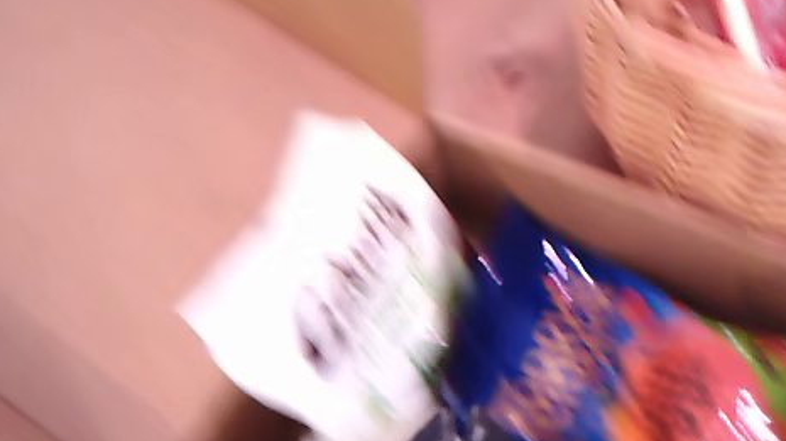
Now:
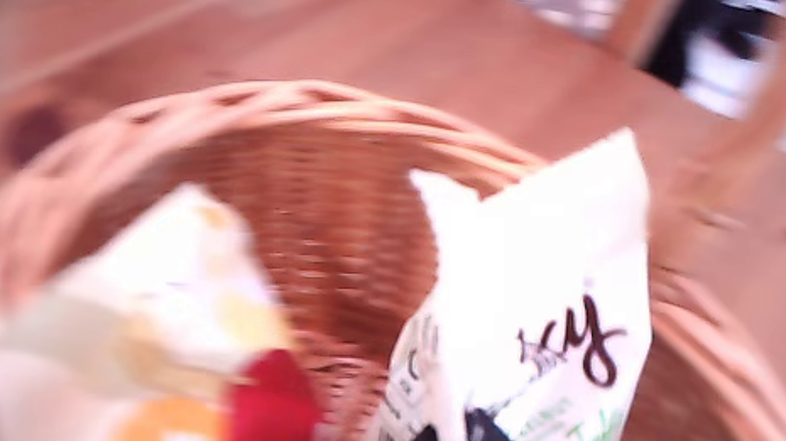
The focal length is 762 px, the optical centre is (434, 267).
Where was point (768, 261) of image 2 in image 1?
out of view
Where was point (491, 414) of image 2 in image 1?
moved
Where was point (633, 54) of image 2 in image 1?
out of view
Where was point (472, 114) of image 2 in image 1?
out of view
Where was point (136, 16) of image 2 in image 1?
out of view
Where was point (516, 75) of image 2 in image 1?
out of view
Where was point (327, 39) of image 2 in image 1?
out of view
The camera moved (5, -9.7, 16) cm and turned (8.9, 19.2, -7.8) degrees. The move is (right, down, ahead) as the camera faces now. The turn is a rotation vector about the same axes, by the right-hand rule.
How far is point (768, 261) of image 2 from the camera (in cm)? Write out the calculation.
Same point in image 1: out of view, so can't triangulate
Depth ≈ 38.6 cm
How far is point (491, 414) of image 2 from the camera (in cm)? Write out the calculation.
Same point in image 1: it moved, so can't triangulate
Depth ≈ 12.7 cm
